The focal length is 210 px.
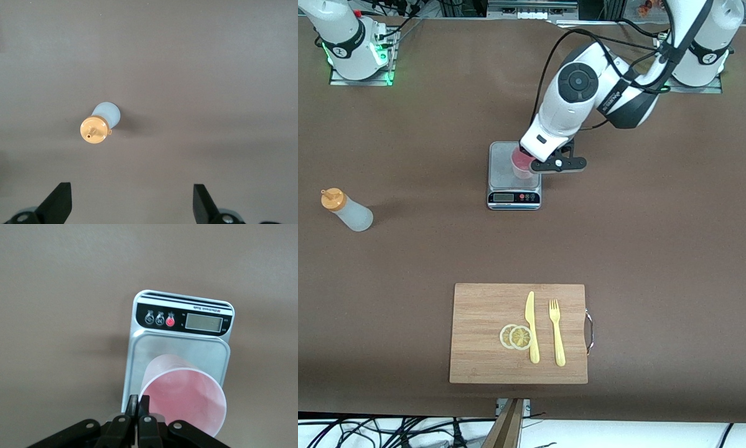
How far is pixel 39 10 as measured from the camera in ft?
1.680

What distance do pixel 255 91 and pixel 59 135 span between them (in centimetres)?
53.7

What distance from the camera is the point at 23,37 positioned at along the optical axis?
524mm

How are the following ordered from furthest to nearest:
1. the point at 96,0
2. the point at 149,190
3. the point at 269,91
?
the point at 149,190 → the point at 269,91 → the point at 96,0

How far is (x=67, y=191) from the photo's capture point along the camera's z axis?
0.143 meters

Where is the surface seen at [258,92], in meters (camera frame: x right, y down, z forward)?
(0.285, -0.050, 0.543)

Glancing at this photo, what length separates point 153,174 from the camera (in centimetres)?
58.8

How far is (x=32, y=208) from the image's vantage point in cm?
61.3

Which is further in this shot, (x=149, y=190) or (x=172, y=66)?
(x=149, y=190)

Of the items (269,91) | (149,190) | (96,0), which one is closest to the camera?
(96,0)

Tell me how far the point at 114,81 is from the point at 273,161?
19.19 inches

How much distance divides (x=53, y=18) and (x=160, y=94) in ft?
1.072

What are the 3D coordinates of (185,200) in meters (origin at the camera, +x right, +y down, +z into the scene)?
(0.105, 0.254, 0.602)

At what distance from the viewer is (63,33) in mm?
522

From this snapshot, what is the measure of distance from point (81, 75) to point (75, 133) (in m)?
0.158

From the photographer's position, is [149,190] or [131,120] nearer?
[131,120]

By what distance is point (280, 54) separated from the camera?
20.69 inches

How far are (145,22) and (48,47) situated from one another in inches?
9.98

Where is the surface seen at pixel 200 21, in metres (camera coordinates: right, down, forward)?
(0.127, -0.223, 0.513)

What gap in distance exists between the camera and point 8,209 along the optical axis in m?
0.615

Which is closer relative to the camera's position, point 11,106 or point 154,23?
point 154,23

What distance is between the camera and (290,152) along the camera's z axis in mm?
572

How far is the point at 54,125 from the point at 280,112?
0.605 m
